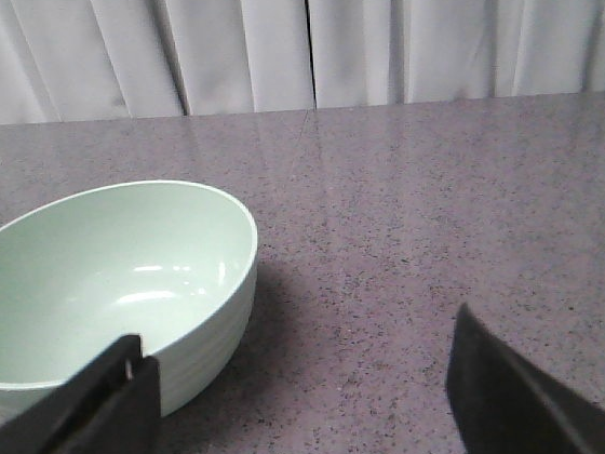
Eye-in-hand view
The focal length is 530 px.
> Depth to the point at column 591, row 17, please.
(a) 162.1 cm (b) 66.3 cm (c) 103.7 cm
b
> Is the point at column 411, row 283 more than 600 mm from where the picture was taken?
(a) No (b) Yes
a
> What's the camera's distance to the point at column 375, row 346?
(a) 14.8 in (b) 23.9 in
a
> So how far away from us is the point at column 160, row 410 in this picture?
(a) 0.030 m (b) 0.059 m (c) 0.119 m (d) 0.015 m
c
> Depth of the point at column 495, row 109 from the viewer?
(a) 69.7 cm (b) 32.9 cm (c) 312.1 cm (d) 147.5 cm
a
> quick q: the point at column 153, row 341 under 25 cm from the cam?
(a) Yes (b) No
b
